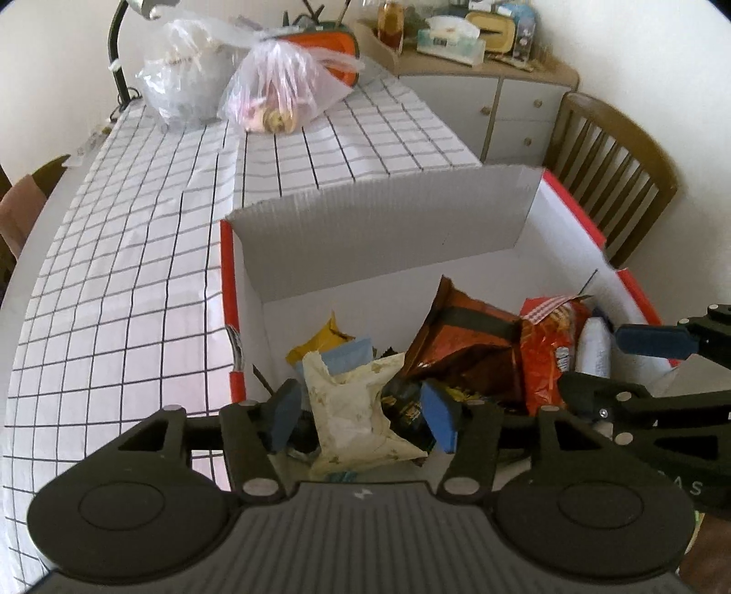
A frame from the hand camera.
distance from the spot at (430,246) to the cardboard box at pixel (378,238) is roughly 56 millimeters
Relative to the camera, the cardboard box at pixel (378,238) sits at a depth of 285 millimeters.
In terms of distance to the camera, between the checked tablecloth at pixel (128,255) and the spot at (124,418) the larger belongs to the checked tablecloth at pixel (128,255).
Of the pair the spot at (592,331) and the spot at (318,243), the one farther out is the spot at (318,243).
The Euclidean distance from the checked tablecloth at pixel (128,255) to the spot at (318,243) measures 270 millimeters.
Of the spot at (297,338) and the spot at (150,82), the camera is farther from the spot at (150,82).
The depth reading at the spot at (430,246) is 312 millimeters.
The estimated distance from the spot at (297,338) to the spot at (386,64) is 672 millimeters.
